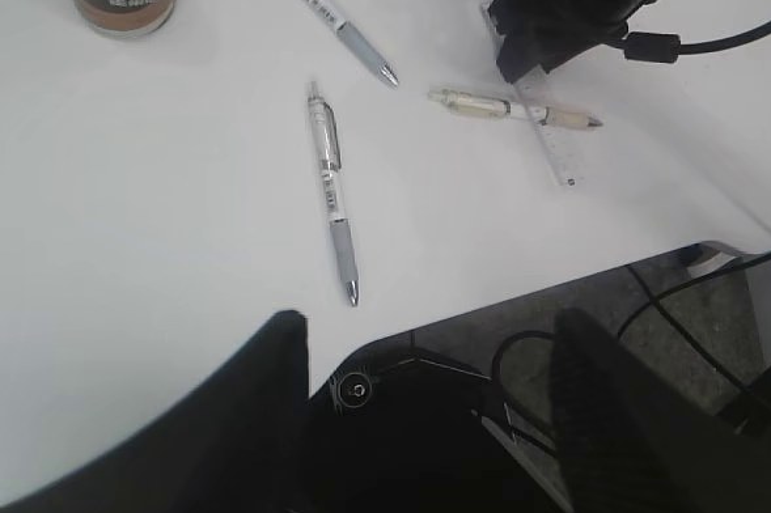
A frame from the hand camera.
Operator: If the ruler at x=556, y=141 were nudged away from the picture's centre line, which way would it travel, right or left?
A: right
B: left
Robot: A
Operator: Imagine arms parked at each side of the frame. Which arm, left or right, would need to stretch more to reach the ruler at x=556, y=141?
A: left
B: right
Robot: A
